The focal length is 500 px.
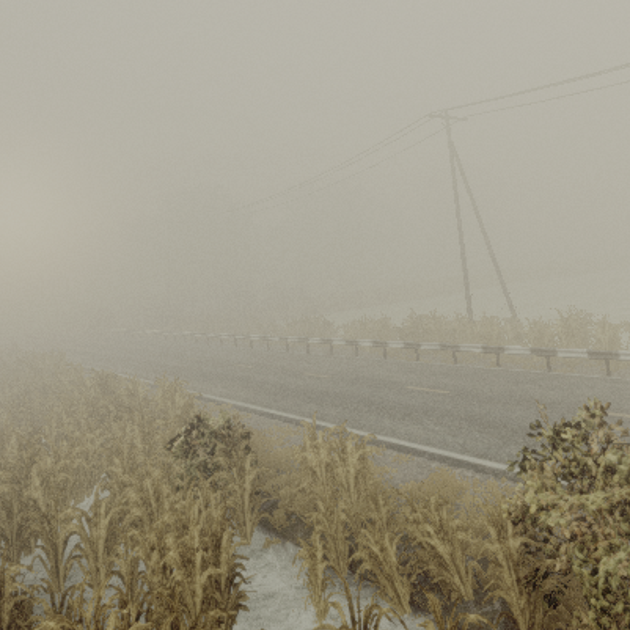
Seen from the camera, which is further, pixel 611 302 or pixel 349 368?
pixel 611 302

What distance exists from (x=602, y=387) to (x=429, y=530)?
10.00 metres

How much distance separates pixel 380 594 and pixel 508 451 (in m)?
5.19

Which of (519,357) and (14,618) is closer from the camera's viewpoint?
(14,618)

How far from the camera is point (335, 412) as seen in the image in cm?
1623

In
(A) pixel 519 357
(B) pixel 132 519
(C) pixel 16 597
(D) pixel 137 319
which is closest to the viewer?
(C) pixel 16 597

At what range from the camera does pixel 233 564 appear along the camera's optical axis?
7918 mm

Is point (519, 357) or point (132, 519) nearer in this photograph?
point (132, 519)

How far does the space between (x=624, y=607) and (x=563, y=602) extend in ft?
5.10

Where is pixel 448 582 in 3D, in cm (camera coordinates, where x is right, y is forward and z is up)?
(190, 753, -368)

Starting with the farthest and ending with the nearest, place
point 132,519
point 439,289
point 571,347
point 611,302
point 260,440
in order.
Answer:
point 439,289 → point 611,302 → point 571,347 → point 260,440 → point 132,519

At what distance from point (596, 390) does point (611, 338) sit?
12.2 feet

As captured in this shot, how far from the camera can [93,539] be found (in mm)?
9350

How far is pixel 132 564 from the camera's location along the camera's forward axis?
8.76m

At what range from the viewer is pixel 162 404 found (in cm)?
1550

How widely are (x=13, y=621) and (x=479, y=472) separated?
826cm

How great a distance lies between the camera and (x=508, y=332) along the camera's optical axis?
2275cm

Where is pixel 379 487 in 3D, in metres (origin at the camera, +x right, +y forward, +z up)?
(1.27, 10.14, -3.25)

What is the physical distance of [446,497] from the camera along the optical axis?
9.29 meters
